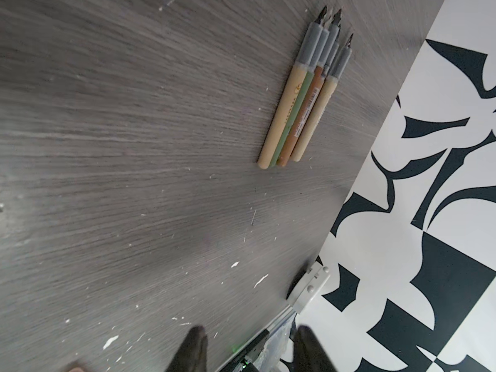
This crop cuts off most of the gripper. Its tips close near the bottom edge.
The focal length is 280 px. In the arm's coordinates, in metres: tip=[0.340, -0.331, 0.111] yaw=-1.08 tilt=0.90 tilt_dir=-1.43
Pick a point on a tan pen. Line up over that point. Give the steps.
Tan pen: at (336, 71)
Where the gripper would land: (97, 203)
Offset right in the image ≈ 0.223 m
Offset up in the image ≈ 0.000 m
Image right, in the arm's axes = (cos(yaw), sin(yaw)) = (cos(-1.08), sin(-1.08)) = (0.471, -0.882)
Image up, in the arm's axes = (-sin(yaw), cos(yaw)) = (0.882, 0.471)
Move = offset right × image right + offset up × image up = 0.223 × (0.471, -0.882) + 0.000 × (0.882, 0.471) = (0.105, -0.197) m
Target = tip + move = (0.340, -0.331) + (0.105, -0.197) = (0.445, -0.528) m
Distance to move = √(0.105² + (-0.197)²) = 0.223 m
Lined up to begin with (within 0.02 m)? 0.223 ≥ 0.02, so no
